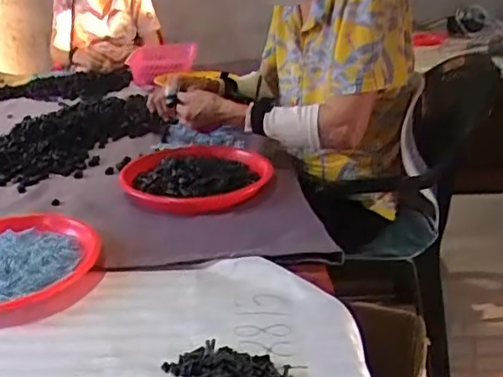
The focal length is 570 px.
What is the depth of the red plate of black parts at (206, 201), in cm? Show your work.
Edges: (118, 177), (273, 177)
Actual span ≈ 23.4 cm
Span in the image = 273 - 118 = 155 px
Depth = focal length * actual span / span in the image = 570 * 23.4 / 155 = 86.1 cm
